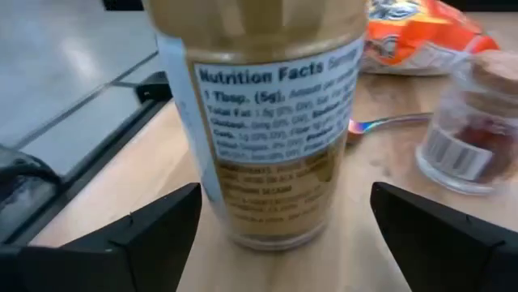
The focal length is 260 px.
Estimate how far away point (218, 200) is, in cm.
9.0
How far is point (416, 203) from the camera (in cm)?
8.1
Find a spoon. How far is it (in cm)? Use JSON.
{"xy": [360, 128], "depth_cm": 15.3}
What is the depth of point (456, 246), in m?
0.07
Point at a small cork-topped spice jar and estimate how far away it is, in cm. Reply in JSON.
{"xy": [466, 150], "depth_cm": 11.2}
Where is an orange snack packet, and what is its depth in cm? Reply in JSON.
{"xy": [423, 36], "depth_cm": 15.4}
